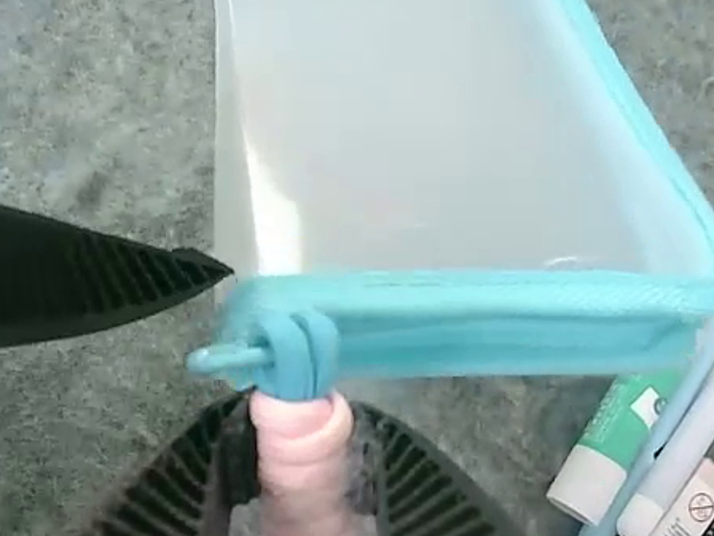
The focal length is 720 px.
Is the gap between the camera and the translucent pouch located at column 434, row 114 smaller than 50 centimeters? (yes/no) yes
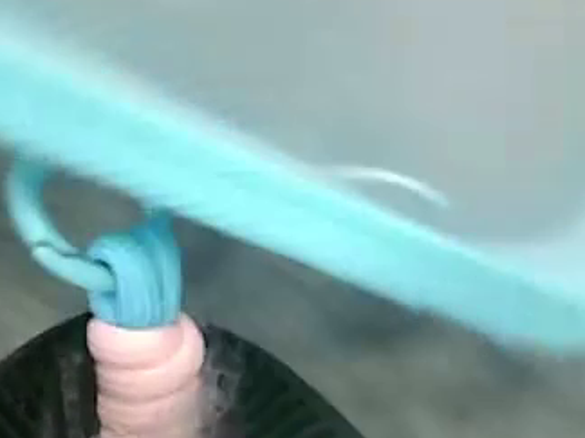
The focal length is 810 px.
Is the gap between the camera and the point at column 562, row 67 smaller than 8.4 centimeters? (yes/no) no
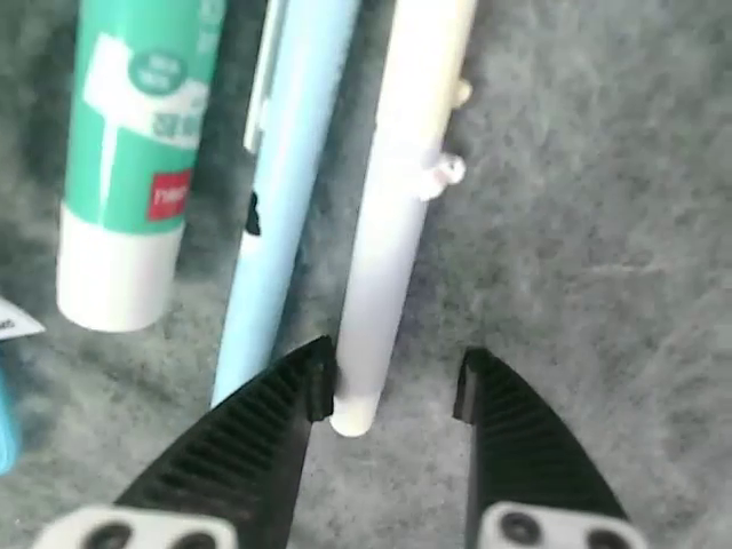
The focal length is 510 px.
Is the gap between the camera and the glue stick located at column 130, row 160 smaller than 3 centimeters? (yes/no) no
